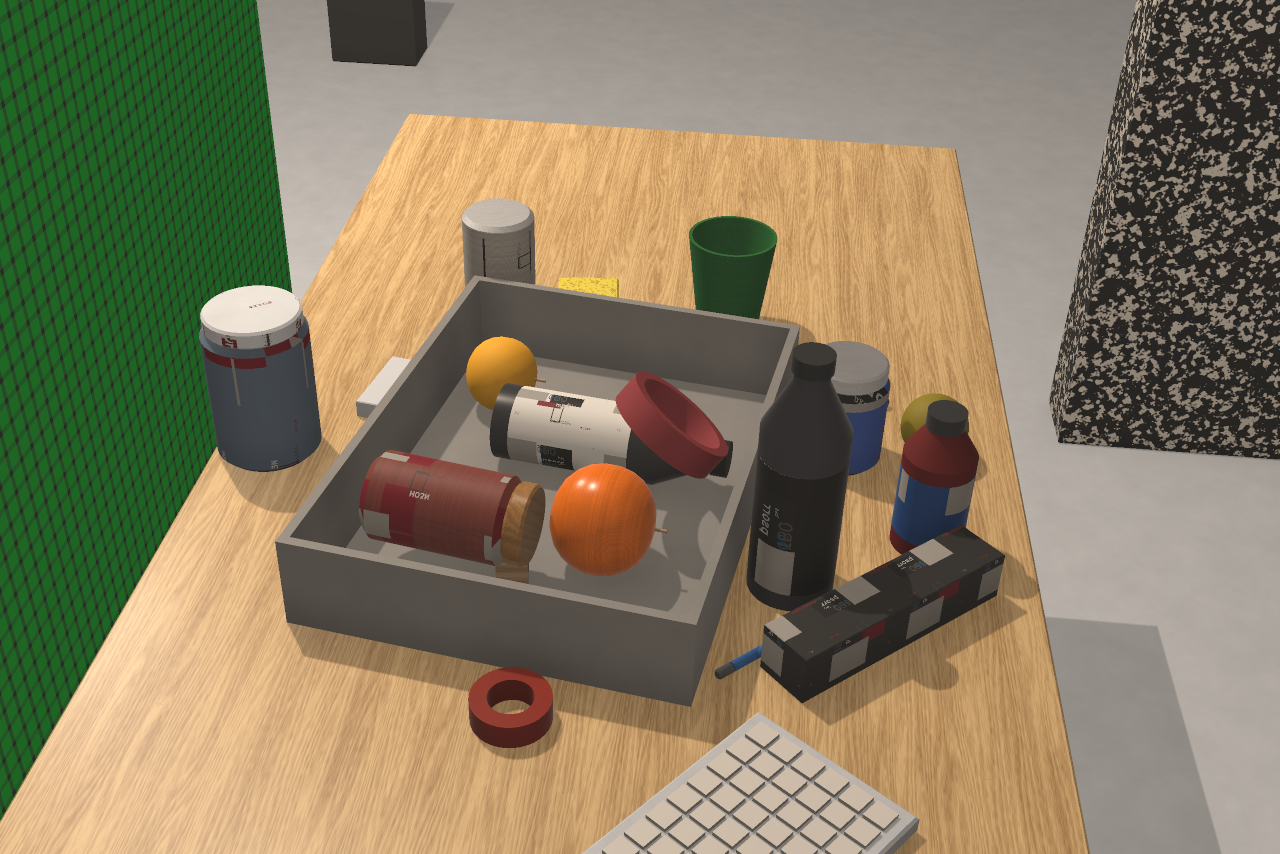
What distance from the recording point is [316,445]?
4.044 feet

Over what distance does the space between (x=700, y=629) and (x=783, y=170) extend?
2.835 feet

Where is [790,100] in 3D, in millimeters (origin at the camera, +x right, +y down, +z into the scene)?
(390, -846, 3830)

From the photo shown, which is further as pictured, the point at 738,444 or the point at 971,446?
the point at 738,444

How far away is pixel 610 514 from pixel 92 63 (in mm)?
692

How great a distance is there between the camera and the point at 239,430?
118.7 cm

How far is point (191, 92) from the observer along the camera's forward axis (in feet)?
5.25

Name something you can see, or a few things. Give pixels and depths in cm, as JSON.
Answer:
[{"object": "jar", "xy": [260, 378], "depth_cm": 115.9}]

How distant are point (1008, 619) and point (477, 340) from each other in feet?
1.80

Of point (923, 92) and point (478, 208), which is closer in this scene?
point (478, 208)

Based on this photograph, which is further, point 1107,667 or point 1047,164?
point 1047,164

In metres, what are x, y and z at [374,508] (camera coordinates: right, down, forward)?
(-0.190, 0.058, 1.058)

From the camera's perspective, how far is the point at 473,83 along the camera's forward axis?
3868mm

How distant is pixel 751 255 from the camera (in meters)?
1.34

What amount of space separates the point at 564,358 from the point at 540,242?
0.24 metres

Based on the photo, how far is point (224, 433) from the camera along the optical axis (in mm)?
1198

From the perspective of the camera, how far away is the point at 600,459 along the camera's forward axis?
1183 mm

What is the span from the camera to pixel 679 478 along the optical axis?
1.22 meters
